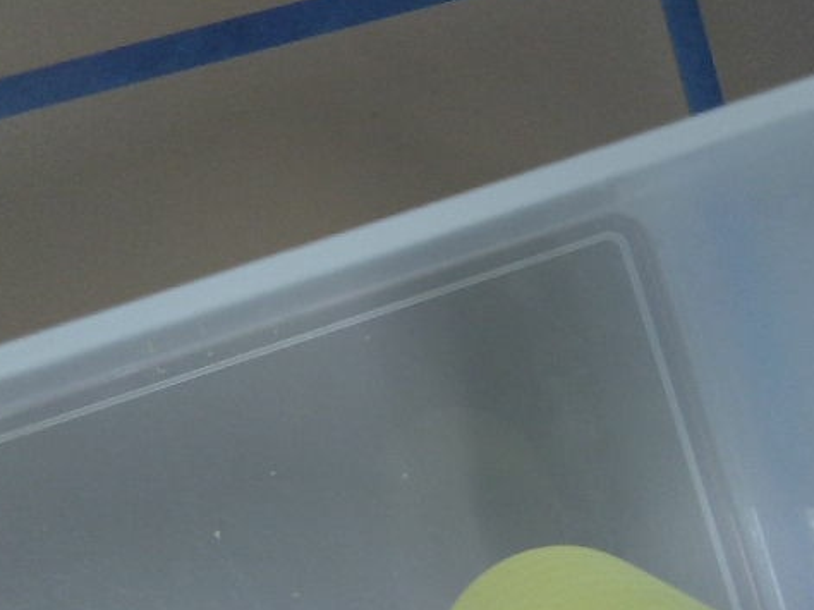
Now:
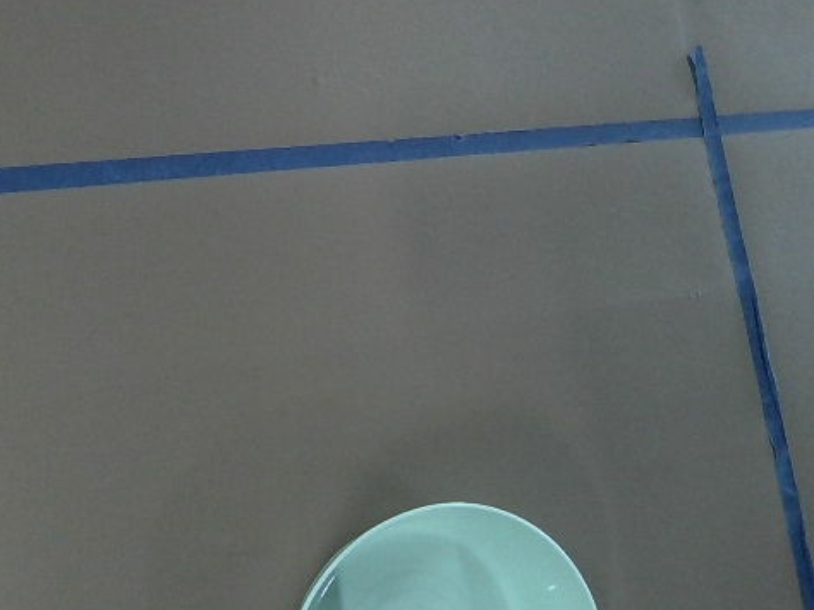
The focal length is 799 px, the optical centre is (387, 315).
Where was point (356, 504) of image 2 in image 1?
out of view
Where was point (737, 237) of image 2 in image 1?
out of view
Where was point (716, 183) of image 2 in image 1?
out of view
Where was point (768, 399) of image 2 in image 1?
out of view
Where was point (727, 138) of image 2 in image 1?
out of view
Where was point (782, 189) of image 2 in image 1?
out of view
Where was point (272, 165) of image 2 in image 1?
out of view
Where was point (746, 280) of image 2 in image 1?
out of view
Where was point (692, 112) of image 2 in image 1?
out of view
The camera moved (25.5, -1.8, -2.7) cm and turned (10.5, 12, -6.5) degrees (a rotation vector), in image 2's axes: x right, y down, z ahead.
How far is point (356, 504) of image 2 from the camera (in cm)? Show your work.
In image 1: out of view, so can't triangulate
Depth by eye ≈ 31.7 cm
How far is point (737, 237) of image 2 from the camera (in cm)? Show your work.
In image 1: out of view, so can't triangulate
Depth by eye ≈ 38.7 cm
